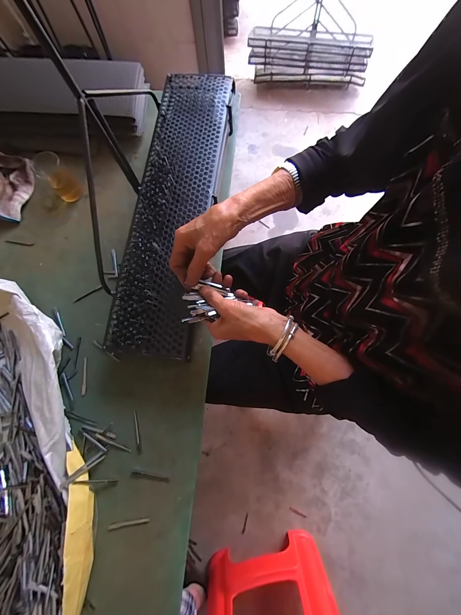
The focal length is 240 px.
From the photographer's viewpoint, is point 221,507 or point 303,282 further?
point 221,507

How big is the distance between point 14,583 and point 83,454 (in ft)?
0.599

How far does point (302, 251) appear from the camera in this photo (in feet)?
1.583

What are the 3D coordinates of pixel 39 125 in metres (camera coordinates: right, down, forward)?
(-0.433, -0.413, 0.533)

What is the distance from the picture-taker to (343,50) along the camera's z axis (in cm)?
119.3

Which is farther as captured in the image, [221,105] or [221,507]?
[221,507]

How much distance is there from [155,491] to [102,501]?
0.283 feet

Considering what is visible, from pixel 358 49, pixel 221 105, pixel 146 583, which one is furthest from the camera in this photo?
pixel 358 49

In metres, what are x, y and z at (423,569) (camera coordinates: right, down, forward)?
(0.677, 0.916, 0.823)

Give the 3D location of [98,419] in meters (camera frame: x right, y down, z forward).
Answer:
(-0.236, 0.200, 0.419)

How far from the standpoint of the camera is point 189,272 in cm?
34.6

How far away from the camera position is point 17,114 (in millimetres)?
523

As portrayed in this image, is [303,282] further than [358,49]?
No

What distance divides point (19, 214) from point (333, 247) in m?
0.668

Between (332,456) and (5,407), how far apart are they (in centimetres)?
103.7

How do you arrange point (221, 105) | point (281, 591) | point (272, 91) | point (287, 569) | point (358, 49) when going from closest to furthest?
point (221, 105) < point (287, 569) < point (281, 591) < point (358, 49) < point (272, 91)

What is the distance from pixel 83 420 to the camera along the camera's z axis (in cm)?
42.0

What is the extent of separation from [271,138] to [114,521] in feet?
5.449

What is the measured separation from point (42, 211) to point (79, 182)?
0.106m

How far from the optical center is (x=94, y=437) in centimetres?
41.1

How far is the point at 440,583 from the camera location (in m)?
0.831

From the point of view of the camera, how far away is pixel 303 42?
1.220 metres

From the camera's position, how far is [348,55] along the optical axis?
1186mm
